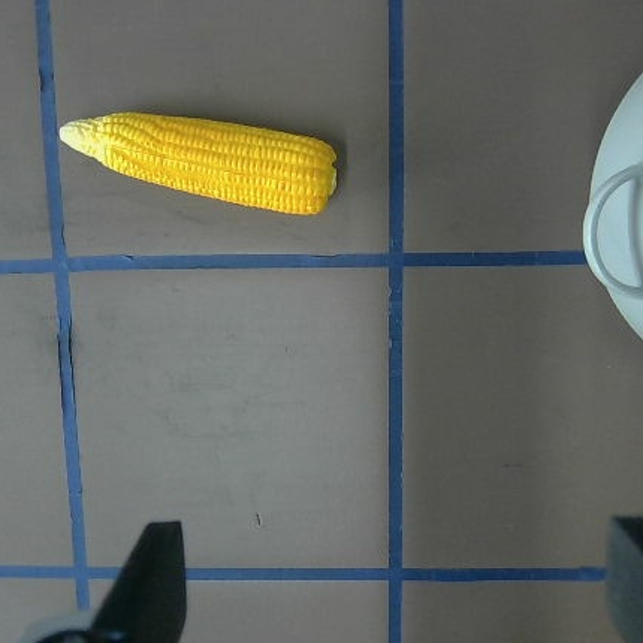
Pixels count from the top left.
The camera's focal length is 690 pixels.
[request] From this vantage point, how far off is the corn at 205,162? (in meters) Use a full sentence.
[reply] The distance between the lens and the corn at 205,162 is 0.435 m.
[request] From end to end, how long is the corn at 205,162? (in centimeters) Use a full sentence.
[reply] The overall length of the corn at 205,162 works out to 18.6 cm.
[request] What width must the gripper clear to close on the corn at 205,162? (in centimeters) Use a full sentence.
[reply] For the corn at 205,162, the width is 4.8 cm.
